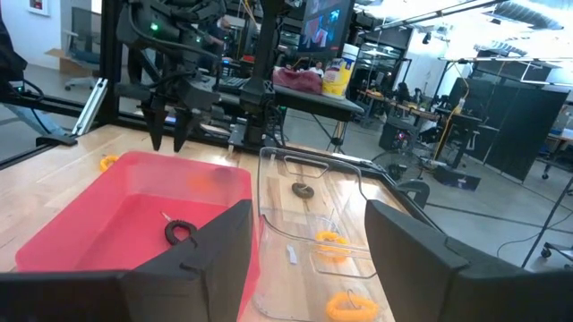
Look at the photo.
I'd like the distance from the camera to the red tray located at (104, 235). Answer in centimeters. Approx. 34.4 centimetres.
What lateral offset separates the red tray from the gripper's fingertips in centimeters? Left 22.7 centimetres.
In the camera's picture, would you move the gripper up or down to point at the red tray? Down.
